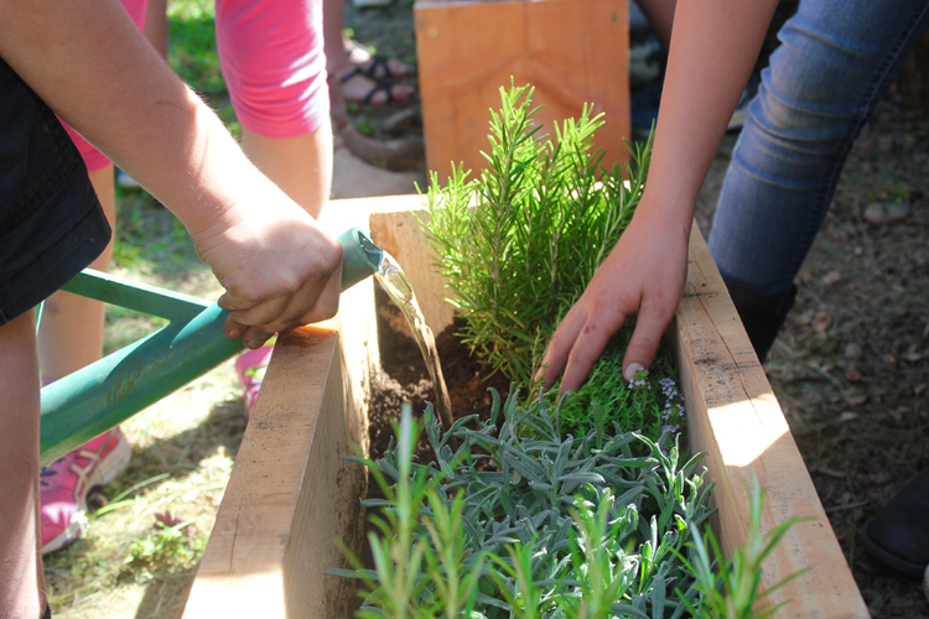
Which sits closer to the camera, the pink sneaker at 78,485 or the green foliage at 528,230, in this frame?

the green foliage

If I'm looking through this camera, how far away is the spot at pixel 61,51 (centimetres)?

74.0 centimetres

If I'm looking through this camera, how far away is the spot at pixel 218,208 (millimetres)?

824 millimetres

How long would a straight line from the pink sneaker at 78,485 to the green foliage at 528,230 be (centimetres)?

72.3 centimetres

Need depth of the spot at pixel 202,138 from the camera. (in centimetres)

82.2 centimetres

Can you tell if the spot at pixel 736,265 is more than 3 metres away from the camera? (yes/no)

no

